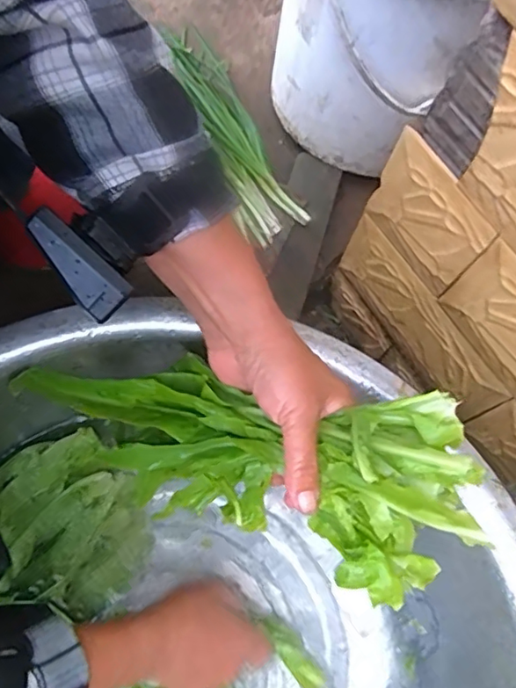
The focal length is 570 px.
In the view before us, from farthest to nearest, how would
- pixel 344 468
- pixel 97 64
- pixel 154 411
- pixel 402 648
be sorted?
pixel 402 648 > pixel 154 411 > pixel 344 468 > pixel 97 64

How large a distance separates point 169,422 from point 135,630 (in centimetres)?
13.6

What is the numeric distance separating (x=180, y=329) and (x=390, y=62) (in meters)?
0.30

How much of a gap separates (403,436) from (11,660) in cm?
25.1

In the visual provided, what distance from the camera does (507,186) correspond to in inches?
14.23

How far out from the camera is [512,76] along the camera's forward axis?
0.33m

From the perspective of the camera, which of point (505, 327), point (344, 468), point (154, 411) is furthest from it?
point (505, 327)

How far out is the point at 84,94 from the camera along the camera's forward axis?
0.28m

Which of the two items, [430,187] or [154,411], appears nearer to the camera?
[154,411]

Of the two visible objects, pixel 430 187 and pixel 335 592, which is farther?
pixel 335 592

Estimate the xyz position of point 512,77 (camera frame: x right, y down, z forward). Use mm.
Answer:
(138, -144, 329)

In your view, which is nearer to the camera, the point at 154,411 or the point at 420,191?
the point at 154,411

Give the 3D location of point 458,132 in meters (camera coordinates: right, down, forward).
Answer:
(0.128, -0.135, 0.383)

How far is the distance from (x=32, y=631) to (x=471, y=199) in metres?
0.38

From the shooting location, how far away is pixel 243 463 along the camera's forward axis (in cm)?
34.4

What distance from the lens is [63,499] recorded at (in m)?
0.47

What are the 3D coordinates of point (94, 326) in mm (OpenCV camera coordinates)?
(-124, -13, 423)

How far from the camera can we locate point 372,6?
1.617 ft

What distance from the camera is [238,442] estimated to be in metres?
0.34

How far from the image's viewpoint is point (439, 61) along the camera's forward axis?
51.4 centimetres

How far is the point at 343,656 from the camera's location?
0.47 meters

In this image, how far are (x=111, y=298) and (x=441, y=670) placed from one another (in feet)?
1.30

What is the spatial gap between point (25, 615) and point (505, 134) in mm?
393
